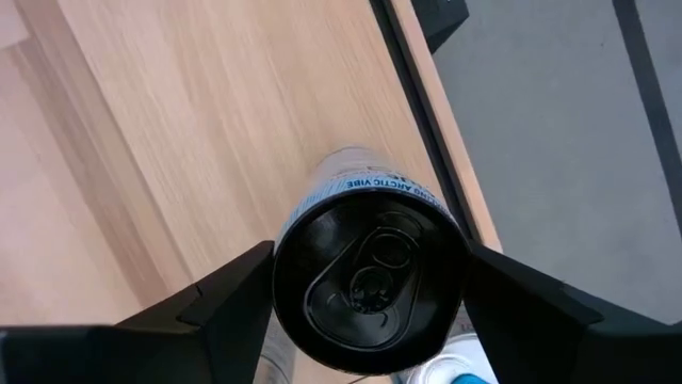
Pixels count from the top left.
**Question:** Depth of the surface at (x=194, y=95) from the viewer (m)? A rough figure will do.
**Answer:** Roughly 0.25 metres.

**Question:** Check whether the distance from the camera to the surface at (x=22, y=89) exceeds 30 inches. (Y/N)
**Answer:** N

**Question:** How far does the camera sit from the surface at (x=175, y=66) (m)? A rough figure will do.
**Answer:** Depth: 0.24 metres.

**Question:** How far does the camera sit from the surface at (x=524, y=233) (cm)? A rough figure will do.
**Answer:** Maybe 117 centimetres.

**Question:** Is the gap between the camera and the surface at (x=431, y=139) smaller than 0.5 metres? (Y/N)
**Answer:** Y

